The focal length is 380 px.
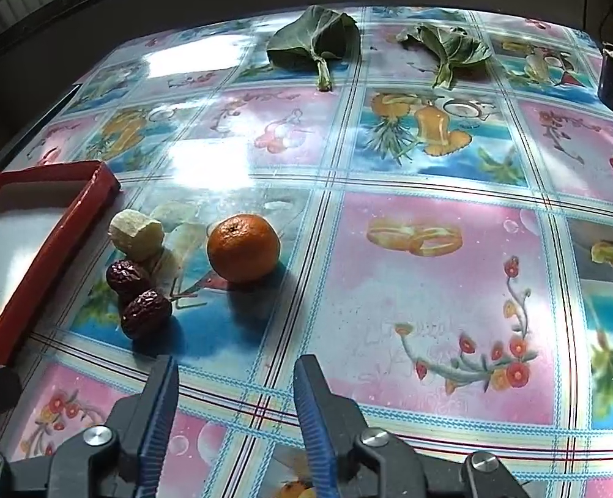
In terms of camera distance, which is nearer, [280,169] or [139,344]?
[139,344]

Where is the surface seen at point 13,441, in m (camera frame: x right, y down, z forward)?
(-0.161, 0.109, 0.143)

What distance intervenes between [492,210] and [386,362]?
0.116 metres

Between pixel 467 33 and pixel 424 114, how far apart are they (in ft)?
0.648

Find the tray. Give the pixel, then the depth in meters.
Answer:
(55, 261), 0.207 meters

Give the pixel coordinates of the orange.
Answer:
(243, 247)

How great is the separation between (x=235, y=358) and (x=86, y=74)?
61.2 centimetres

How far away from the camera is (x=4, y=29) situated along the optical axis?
1285 millimetres

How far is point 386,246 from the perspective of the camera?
7.91 inches

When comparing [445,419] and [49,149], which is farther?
[49,149]

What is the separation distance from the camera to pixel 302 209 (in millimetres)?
228

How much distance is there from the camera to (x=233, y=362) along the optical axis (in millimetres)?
169

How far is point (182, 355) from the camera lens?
0.174 m

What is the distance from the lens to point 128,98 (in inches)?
16.27

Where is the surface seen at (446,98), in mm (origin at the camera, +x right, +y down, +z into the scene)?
(127, -130, 294)

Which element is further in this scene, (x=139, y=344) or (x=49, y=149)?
(x=49, y=149)

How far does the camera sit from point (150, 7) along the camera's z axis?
3.554ft

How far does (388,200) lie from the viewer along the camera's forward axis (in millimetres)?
223

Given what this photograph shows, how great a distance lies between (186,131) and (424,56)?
0.861 ft
